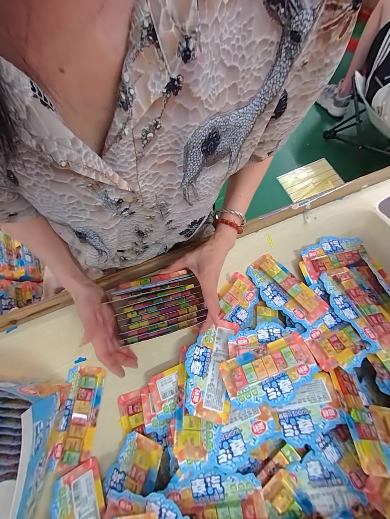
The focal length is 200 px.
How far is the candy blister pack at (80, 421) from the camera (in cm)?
33.5
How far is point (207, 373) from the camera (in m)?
0.33
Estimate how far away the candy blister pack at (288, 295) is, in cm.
38.3
